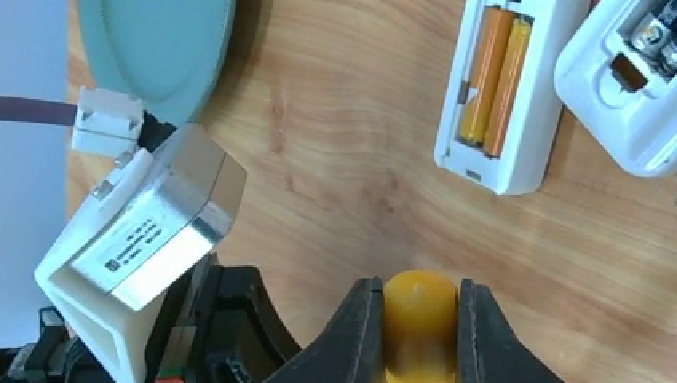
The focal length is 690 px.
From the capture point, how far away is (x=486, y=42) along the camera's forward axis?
0.218m

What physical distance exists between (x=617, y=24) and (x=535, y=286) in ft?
0.312

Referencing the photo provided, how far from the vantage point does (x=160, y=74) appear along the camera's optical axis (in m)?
0.433

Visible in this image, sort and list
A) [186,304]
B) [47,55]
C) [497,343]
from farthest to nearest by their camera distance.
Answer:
[47,55] > [186,304] > [497,343]

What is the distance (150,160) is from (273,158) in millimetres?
172

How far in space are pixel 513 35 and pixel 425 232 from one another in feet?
0.305

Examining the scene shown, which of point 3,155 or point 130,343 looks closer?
point 130,343

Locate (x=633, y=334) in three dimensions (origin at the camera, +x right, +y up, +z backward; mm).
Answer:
(92, -45, -203)

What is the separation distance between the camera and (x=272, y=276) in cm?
37.0

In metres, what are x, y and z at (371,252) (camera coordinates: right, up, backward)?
(0.015, -0.027, -0.303)

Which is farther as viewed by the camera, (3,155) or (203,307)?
(3,155)

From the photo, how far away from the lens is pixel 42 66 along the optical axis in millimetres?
635

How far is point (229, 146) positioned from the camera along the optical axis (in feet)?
1.300

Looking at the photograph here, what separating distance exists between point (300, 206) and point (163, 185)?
0.553 feet

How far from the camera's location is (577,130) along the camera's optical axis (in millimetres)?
215

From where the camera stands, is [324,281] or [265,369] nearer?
[265,369]

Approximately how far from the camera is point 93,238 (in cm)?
18.2

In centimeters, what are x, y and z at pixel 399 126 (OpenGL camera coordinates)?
(2.6, 2.6, -28.3)

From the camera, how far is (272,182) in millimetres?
363

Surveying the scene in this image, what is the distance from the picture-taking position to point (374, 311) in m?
0.120

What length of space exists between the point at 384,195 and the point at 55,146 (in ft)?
1.508

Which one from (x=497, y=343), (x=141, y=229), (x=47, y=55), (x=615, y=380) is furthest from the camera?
(x=47, y=55)

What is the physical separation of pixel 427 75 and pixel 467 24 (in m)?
0.047
